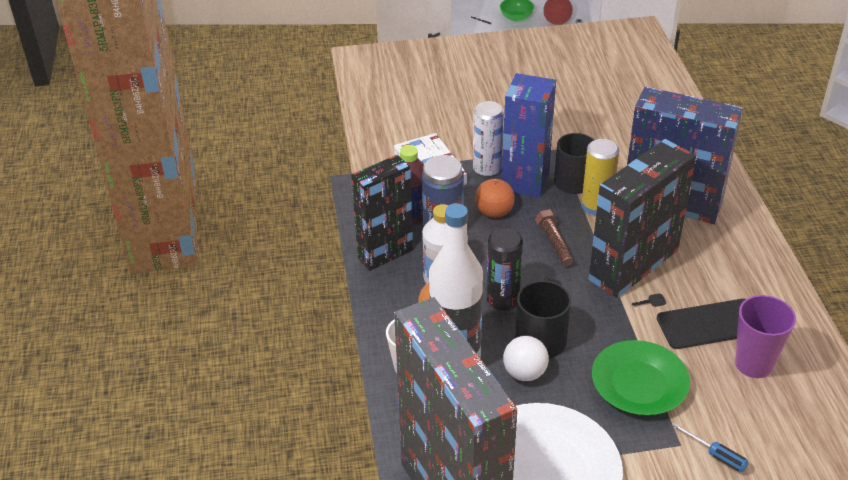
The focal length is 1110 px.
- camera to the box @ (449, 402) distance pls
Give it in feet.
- Roughly 4.1 feet.
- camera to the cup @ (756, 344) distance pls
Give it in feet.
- Roughly 5.2 feet.
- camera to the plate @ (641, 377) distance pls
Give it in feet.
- Roughly 5.4 feet.
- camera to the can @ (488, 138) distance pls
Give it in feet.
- Roughly 6.4 feet.
